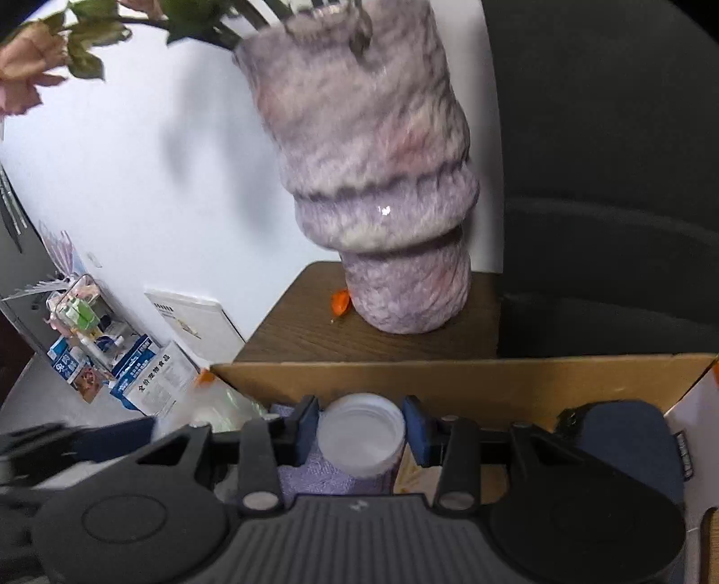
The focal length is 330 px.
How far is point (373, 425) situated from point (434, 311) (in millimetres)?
151

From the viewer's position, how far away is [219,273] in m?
0.588

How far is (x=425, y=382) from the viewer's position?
0.560ft

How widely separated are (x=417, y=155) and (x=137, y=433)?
21.3 centimetres

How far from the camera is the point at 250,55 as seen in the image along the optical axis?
12.7 centimetres

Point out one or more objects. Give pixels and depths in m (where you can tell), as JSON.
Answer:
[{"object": "open box", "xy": [450, 382], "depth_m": 0.165}, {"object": "white-lidded cylindrical jar", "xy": [362, 434], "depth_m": 0.118}, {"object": "tall mottled purple ceramic vase", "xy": [373, 180], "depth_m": 0.164}, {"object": "lilac cloth", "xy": [324, 476]}]

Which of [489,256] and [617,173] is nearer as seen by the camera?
[617,173]

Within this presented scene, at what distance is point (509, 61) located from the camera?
101mm

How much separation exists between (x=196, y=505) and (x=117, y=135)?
0.647 meters

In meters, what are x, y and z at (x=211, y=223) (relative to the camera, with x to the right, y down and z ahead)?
(-0.239, -0.157, 0.478)

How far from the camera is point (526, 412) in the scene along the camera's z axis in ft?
0.542

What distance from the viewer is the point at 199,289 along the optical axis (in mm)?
682

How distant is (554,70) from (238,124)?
1.099ft

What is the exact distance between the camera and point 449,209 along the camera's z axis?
183 mm

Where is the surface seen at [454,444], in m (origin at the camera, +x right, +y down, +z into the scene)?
(0.024, 0.031, 0.079)

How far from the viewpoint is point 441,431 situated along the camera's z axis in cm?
9.7

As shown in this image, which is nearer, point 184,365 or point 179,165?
point 179,165

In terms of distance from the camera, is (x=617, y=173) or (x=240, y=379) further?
(x=240, y=379)
